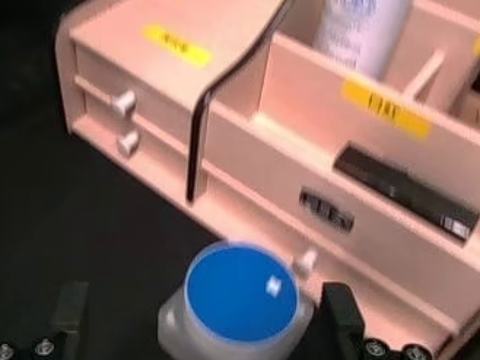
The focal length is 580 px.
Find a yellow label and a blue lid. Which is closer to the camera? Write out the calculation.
Yellow label: pixel (355, 94), depth ≈ 30.6 cm
Blue lid: pixel (242, 292), depth ≈ 26.6 cm
Comparison: 26.6 < 30.6
Closer: blue lid
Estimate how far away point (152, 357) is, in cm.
29.6
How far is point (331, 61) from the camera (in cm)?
31.1
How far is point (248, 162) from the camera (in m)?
0.307
